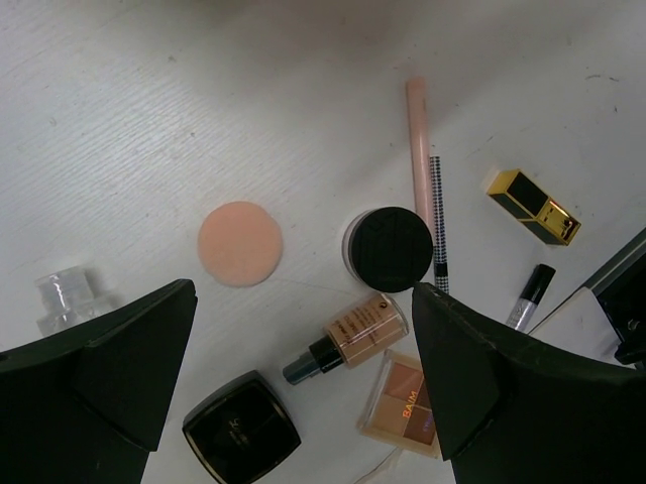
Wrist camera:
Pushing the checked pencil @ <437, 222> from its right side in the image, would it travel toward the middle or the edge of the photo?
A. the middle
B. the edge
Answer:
A
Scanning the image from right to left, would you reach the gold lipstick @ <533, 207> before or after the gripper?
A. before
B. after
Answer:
A
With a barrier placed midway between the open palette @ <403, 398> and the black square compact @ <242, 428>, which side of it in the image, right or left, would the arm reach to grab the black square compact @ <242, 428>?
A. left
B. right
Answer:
A
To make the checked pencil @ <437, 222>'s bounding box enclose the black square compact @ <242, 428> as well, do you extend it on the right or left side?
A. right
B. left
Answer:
B
